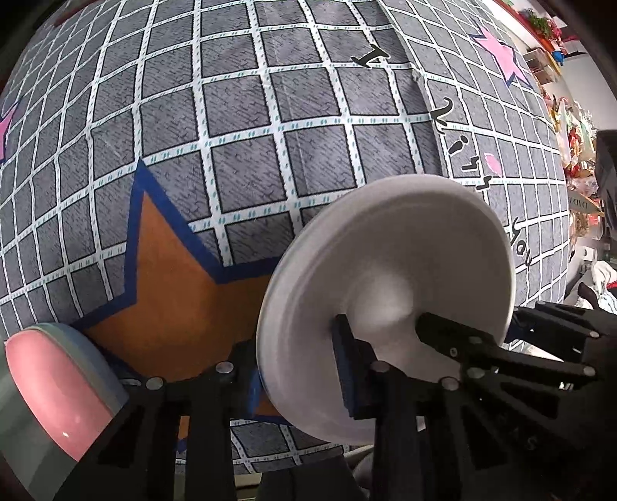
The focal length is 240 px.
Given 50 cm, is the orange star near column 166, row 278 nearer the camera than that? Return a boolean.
true
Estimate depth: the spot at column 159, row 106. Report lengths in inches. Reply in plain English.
The distance from the camera to the spot at column 159, row 106 is 11.6 in.
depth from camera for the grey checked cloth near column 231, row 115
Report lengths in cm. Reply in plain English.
Relative to the camera, the grey checked cloth near column 231, row 115 sits at a depth of 32.8 cm.
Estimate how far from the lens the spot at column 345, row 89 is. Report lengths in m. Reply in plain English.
Along the camera's viewing axis, the spot at column 345, row 89 is 0.350 m out.
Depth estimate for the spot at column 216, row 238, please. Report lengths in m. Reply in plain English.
Relative to the camera, the spot at column 216, row 238 sits at a depth of 0.354 m.
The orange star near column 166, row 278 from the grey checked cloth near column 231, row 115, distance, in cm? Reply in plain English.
Measured point to point, the orange star near column 166, row 278 and the grey checked cloth near column 231, row 115 are 29.1 cm apart.
